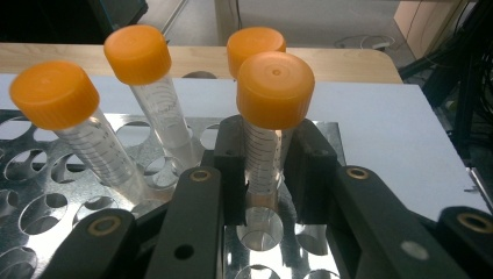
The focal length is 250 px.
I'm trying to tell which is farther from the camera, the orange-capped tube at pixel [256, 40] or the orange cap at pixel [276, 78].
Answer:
the orange-capped tube
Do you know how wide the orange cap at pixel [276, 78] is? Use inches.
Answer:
approx. 0.7 inches
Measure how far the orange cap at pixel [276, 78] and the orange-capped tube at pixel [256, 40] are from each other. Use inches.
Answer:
approx. 1.5 inches
